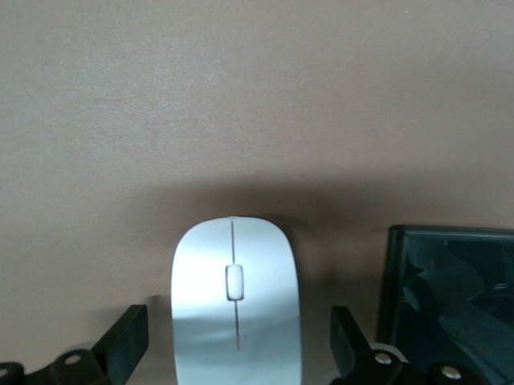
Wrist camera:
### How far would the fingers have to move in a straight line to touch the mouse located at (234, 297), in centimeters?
It's 3.4 centimeters.

